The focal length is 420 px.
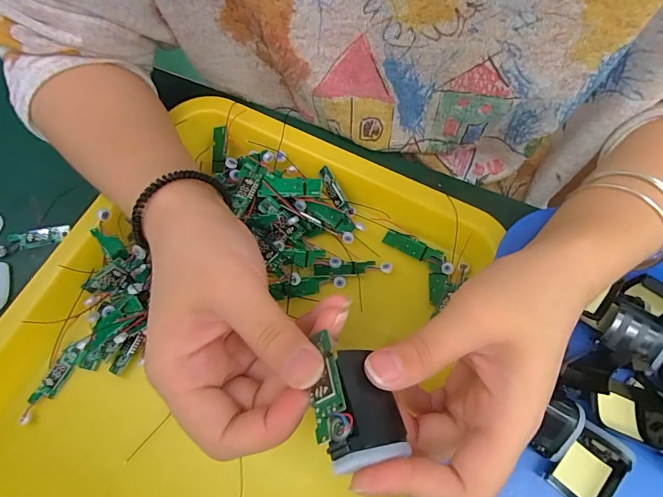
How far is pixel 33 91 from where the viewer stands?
0.851 feet

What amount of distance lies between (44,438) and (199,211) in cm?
19.1

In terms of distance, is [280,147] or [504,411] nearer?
[504,411]

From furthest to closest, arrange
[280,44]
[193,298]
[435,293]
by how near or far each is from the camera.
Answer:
[435,293]
[280,44]
[193,298]

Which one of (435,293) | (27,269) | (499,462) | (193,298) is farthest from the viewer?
(27,269)

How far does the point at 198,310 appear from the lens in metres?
0.166

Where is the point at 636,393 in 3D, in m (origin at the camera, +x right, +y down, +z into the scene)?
(0.189, 0.089, 0.248)

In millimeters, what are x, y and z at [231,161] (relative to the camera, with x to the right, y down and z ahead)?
(-70, -61, 300)

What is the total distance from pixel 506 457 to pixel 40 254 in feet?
1.062

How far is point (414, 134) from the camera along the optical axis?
11.88 inches

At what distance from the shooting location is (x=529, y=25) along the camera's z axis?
0.700 ft

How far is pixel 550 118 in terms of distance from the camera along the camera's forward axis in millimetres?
263

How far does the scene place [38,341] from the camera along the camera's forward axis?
272mm

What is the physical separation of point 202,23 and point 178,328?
0.197 m

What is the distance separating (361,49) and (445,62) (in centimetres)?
5.0

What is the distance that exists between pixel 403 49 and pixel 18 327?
282 millimetres

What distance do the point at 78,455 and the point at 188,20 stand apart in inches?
10.64

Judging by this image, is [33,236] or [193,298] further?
[33,236]

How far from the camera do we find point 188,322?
0.549ft

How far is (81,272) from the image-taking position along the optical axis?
279mm

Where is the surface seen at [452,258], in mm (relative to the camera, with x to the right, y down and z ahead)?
(82, 7, 277)

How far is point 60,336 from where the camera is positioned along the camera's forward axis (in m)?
0.280

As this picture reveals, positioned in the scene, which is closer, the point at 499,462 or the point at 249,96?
the point at 499,462
